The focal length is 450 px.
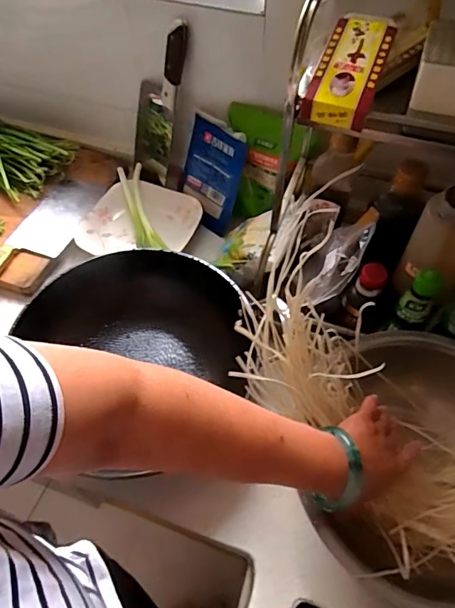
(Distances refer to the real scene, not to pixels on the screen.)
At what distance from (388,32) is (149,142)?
65.4 centimetres

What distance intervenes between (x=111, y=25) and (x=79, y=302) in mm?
457

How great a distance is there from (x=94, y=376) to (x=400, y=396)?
42.6cm

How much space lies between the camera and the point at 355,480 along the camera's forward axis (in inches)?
15.37

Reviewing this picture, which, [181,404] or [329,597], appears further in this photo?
[329,597]

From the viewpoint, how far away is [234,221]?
79.3cm

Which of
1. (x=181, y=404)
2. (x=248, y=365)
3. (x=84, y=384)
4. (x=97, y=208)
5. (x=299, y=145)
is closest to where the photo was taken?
(x=84, y=384)

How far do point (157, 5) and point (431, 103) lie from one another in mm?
494

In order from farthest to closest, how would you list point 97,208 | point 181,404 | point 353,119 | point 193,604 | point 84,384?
point 193,604, point 97,208, point 353,119, point 181,404, point 84,384

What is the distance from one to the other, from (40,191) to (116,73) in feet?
0.839

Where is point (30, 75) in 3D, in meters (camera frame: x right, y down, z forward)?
(-0.372, -0.433, 0.849)

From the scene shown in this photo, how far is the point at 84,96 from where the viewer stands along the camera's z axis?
851 millimetres

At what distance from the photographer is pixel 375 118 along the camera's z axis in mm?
425

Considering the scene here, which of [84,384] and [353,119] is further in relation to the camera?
[353,119]

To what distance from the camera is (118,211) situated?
0.829 m

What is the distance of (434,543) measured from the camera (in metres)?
0.478

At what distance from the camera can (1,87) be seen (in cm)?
88.0

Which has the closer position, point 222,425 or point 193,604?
point 222,425

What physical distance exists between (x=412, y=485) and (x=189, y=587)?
34.57 inches

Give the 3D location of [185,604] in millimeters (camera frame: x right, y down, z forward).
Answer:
(-103, 743, 1111)

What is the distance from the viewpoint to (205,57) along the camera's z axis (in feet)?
2.351

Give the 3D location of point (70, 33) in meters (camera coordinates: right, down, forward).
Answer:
(-0.269, -0.464, 0.770)

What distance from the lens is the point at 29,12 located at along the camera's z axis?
760 mm
